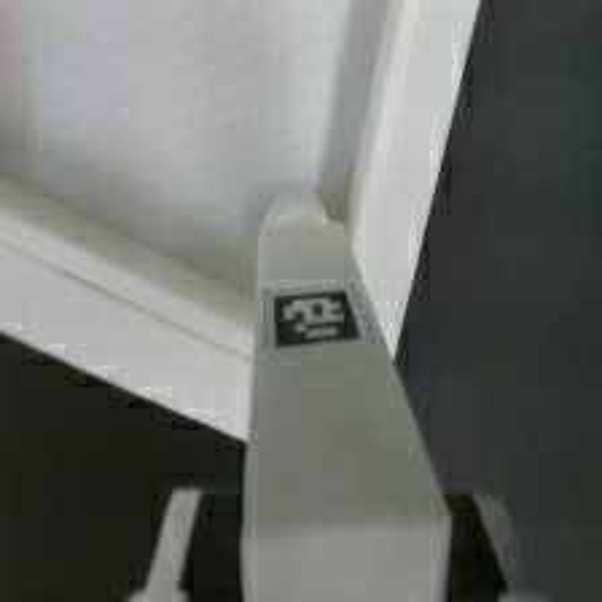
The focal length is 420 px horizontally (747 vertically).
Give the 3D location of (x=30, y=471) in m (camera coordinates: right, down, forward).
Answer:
(-0.138, 0.050, 0.213)

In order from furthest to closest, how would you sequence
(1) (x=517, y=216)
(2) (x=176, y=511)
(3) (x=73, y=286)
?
(1) (x=517, y=216) > (3) (x=73, y=286) > (2) (x=176, y=511)

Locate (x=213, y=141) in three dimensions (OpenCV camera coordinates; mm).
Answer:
(-41, -39, 189)

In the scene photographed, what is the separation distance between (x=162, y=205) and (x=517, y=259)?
172 millimetres

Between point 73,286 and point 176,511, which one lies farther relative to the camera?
point 73,286

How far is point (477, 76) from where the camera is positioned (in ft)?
0.64

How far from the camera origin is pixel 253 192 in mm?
194

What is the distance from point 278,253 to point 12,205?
0.12 meters

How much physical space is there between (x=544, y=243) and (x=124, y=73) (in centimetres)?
20.1

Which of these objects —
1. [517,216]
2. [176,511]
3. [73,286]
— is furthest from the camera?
[517,216]

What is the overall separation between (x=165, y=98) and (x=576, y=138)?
191mm

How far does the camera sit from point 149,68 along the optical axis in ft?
0.60

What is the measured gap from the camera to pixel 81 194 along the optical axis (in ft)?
0.62

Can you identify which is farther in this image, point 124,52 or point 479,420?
point 479,420

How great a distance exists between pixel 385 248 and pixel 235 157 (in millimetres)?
71

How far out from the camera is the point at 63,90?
181 millimetres

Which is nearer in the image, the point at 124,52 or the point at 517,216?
the point at 124,52

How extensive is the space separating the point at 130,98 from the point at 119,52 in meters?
0.01

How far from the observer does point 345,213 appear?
19.8cm

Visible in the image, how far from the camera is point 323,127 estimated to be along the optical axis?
19.1 centimetres

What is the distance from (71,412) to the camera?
210mm

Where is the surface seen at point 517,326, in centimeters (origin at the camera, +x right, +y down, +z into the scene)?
(10.9, 0.9, 21.8)

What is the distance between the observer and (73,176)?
18.7 centimetres
